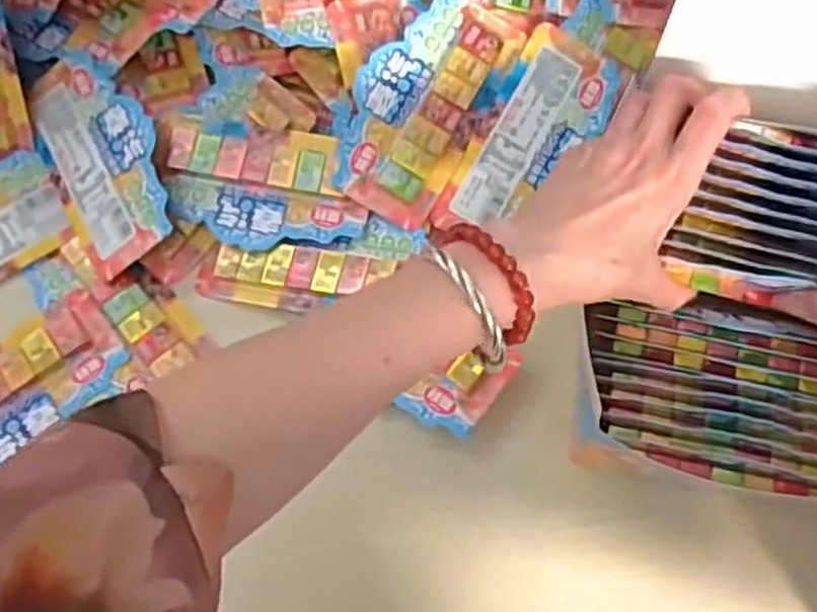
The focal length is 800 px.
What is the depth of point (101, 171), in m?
0.504
